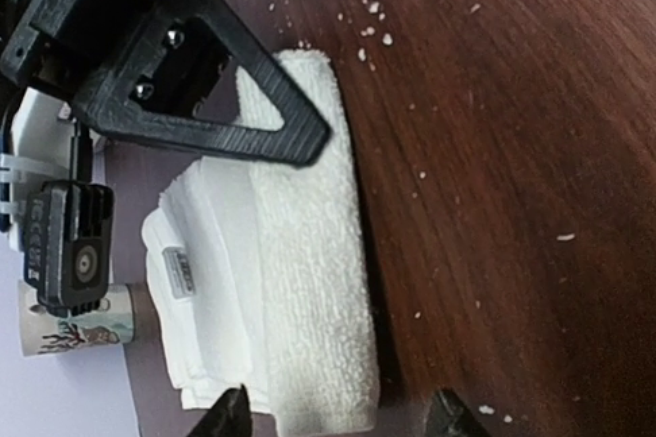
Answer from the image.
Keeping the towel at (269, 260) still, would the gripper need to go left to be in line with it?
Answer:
yes
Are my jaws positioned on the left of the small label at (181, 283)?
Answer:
no
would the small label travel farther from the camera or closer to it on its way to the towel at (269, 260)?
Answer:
closer
